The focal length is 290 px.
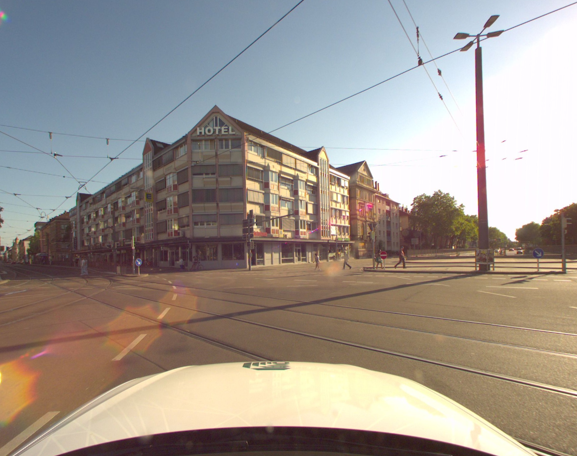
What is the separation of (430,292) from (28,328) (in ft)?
39.6

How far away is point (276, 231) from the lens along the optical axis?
38923 mm

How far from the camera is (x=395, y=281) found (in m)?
14.5

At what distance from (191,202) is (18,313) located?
2691cm

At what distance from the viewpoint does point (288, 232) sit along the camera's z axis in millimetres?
42020

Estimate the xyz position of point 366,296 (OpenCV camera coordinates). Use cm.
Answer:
(262, 234, 991)

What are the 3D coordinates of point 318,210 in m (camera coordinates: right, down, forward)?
(4.67, -2.86, 48.68)

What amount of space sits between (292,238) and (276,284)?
28.2 meters

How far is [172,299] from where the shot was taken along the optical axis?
10.1 meters

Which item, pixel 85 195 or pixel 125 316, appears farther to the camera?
pixel 85 195

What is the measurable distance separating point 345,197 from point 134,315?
179 ft

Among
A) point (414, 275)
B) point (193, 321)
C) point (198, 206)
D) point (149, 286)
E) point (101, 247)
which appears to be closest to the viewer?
point (193, 321)

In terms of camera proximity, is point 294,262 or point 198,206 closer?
point 198,206

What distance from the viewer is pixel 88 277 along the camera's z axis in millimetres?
23615

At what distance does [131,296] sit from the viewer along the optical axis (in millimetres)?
11042

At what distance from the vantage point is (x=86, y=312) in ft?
25.5

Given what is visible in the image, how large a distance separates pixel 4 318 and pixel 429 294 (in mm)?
13105

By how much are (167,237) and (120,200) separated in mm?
19851

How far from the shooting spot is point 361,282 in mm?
14417

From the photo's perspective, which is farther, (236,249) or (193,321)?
(236,249)

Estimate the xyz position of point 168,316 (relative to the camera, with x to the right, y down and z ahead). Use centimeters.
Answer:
(-321, 233, 720)

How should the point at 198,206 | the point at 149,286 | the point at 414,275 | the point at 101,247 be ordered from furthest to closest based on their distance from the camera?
the point at 101,247 → the point at 198,206 → the point at 414,275 → the point at 149,286

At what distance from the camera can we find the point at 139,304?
9.07 metres
